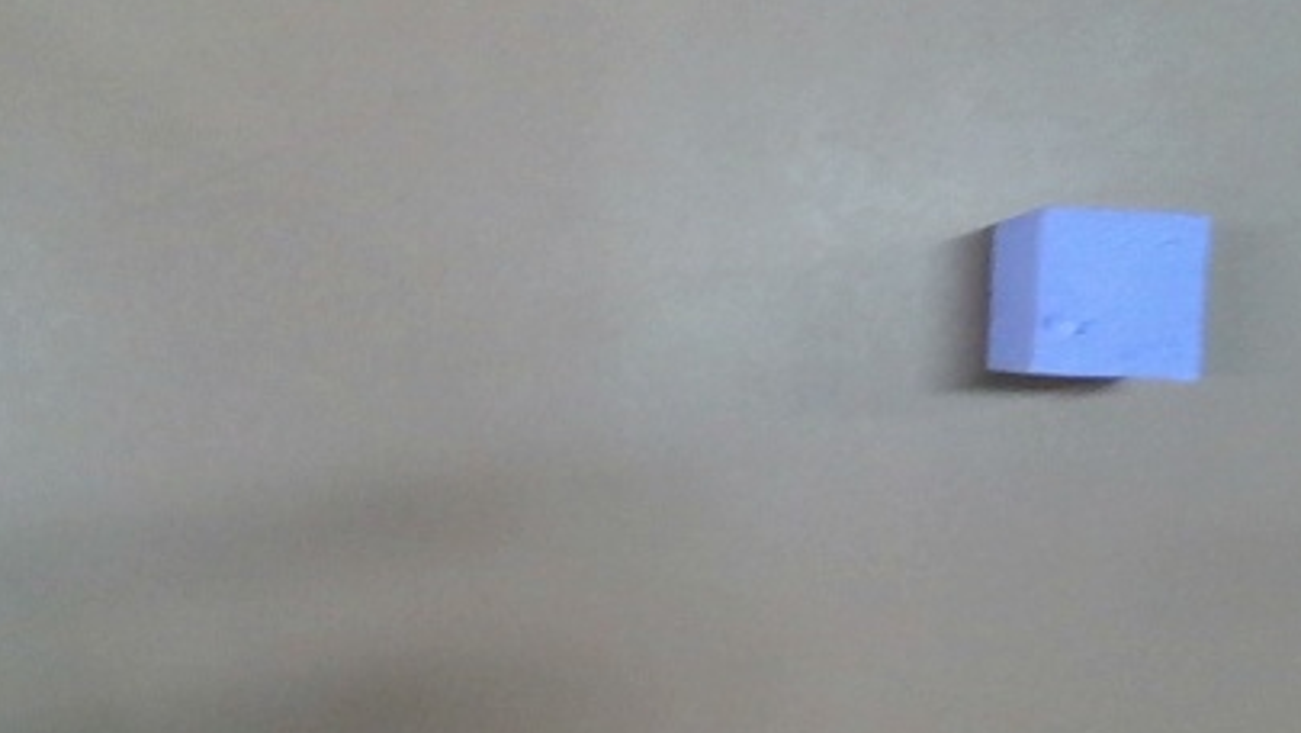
| the purple block at (1093, 287) real width | 8 centimetres |
| the purple block at (1093, 287) z distance from camera | 44 centimetres |
